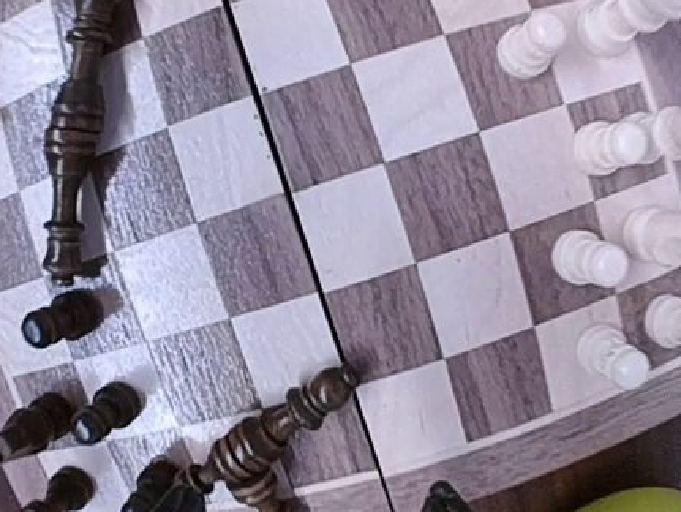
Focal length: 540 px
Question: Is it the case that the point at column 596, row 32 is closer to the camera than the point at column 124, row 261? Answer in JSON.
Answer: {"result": true}

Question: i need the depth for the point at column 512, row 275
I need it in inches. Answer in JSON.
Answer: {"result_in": 6}

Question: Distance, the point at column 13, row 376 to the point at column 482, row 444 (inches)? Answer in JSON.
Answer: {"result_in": 6}

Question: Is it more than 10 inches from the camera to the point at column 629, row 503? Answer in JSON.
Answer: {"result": false}

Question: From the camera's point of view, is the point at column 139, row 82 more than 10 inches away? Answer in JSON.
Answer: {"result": false}

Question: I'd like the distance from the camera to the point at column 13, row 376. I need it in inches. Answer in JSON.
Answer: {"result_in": 7}

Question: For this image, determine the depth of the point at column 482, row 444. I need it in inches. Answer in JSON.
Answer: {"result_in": 6}

